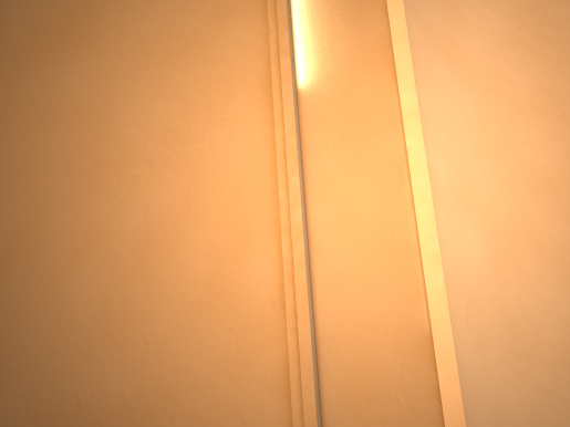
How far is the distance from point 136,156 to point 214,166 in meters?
0.17

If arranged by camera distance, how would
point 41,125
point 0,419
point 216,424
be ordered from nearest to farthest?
point 216,424
point 0,419
point 41,125

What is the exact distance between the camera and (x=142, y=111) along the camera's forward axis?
6.07 ft

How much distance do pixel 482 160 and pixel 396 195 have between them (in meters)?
0.22

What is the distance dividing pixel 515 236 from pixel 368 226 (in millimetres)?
275

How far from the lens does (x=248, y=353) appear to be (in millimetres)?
1541

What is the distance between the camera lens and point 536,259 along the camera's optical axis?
163 centimetres

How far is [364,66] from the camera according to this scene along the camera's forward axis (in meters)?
1.67

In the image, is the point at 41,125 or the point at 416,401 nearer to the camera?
the point at 416,401

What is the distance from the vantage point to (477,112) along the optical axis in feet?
5.69

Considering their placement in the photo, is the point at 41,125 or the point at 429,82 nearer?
the point at 429,82

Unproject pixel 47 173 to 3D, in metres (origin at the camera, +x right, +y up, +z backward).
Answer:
(-0.44, 0.08, -1.86)

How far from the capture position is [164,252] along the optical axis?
1688 mm

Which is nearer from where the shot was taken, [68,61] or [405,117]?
[405,117]

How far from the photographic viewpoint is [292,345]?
1495 millimetres

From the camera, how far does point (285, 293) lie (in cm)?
154

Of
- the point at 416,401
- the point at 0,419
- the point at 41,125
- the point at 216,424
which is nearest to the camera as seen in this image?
the point at 416,401

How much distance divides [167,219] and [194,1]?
474 mm

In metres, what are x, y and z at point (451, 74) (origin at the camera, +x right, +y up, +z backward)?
(0.30, 0.25, -1.73)

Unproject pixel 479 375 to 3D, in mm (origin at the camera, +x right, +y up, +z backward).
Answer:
(284, -236, -1418)

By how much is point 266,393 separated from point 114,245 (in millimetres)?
419

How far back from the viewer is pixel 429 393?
4.52ft

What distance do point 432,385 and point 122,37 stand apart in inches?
38.5
